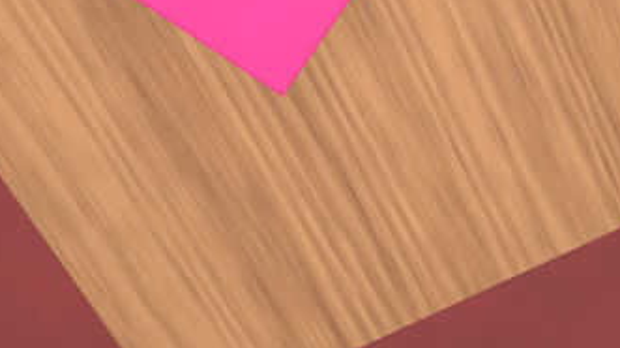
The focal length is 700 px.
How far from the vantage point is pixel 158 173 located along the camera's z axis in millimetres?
271

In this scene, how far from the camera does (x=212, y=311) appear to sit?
29.1 centimetres

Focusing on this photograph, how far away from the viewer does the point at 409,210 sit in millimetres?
275

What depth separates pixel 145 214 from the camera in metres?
0.277

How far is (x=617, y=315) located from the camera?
29.0 centimetres

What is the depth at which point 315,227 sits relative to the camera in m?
0.278

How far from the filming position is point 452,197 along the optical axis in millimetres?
273

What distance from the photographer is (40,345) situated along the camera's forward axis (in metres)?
0.298

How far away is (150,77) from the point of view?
25.8 centimetres
